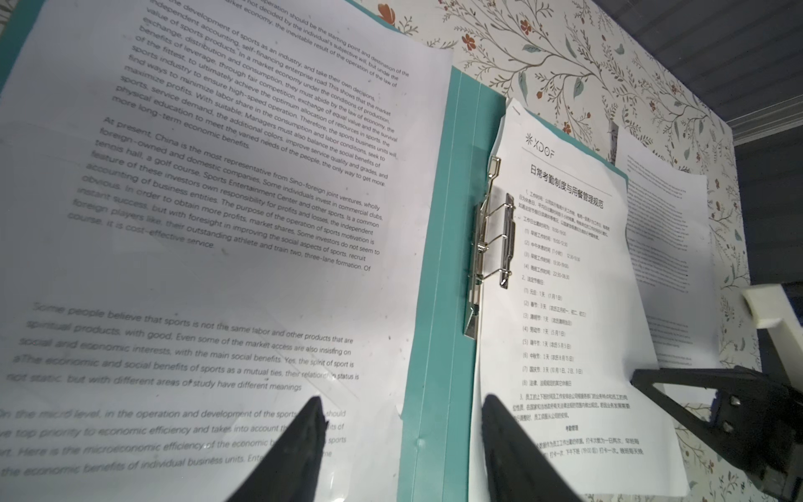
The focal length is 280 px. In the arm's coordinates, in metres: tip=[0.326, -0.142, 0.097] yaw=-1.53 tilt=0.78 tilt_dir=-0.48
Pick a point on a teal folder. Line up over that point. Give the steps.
Teal folder: at (448, 261)
Going straight down, the gripper lands at: (338, 369)
Error right in the picture ~ 0.079 m
Error up in the picture ~ 0.065 m
Picture right, in the arm's axes = (cos(yaw), sin(yaw)) = (cos(-1.53), sin(-1.53)) = (0.041, -0.999)
Picture up, in the arm's axes = (-sin(yaw), cos(yaw)) = (0.999, 0.041)
Move = error right * picture right + error up * picture up = 0.079 * (0.041, -0.999) + 0.065 * (0.999, 0.041) = (0.068, -0.076) m
Goal = tip + move = (0.326, -0.142) + (0.068, -0.076) = (0.394, -0.218) m
Length of the move = sqrt(0.068**2 + (-0.076)**2) = 0.102 m
Lined up before moving (within 0.02 m)? 0.102 >= 0.02, so no
